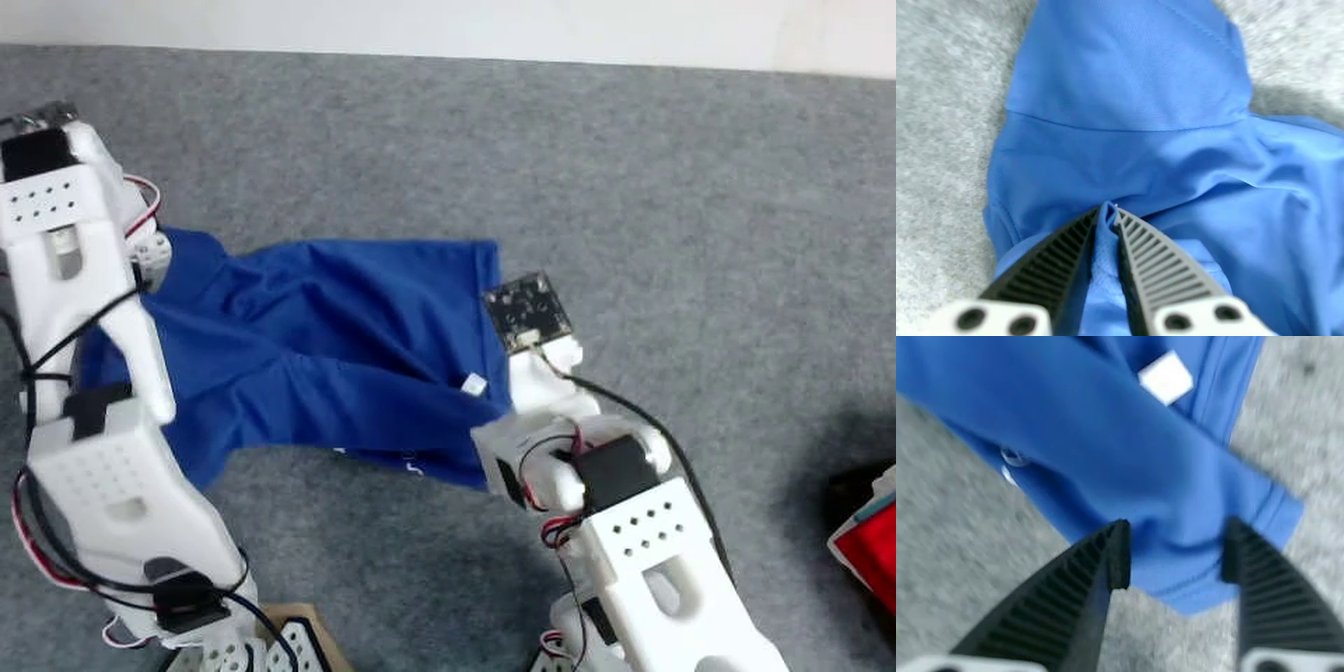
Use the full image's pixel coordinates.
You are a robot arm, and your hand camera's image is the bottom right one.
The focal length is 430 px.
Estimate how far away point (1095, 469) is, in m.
0.184
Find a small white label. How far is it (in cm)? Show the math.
Position in the image: (1165, 378)
Endpoints: (1150, 391), (1185, 366)
Size in the image = √((1185 − 1150)² + (391 − 366)²) = 43 px
Real size ≈ 1.9 cm
Depth = focal length × real size / size in the image = 430 × 1.9 / 43 = 19.0 cm
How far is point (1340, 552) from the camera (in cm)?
18.9
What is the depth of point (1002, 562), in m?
0.193
